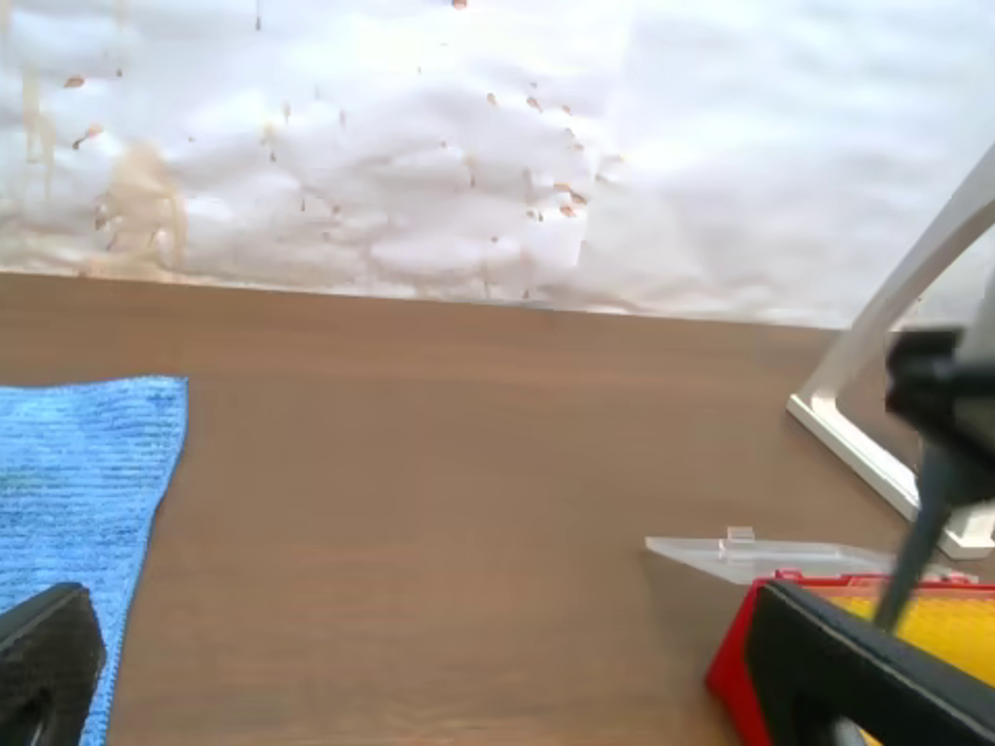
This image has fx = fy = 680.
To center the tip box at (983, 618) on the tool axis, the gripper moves 22.7 cm to the right and 13.6 cm down.
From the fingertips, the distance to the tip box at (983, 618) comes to 30.1 cm.
